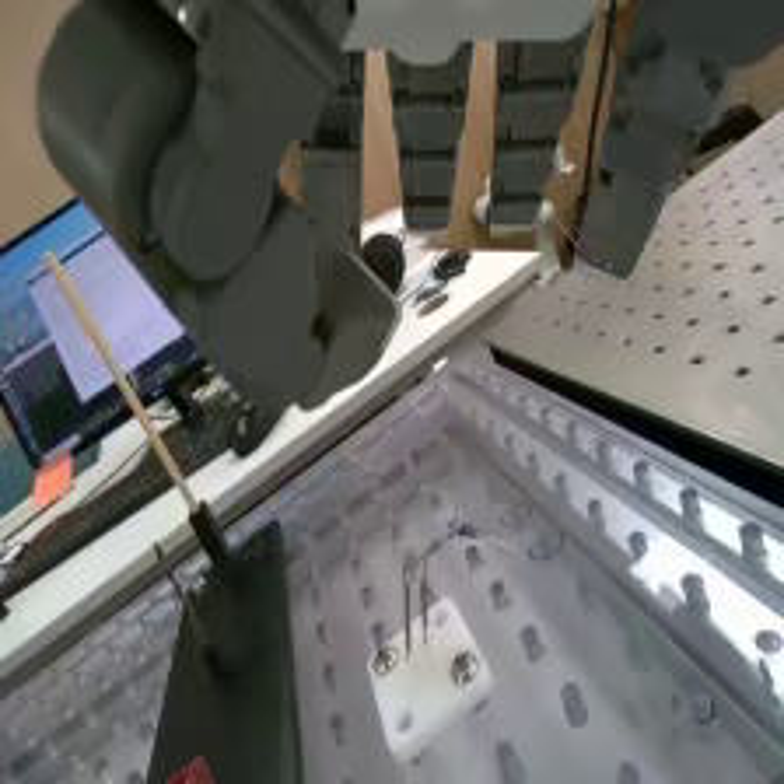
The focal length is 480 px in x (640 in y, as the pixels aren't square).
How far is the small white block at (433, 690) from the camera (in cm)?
17.4
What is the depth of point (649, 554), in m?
0.18
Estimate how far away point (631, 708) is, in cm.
14.1
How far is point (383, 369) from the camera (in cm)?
69.7
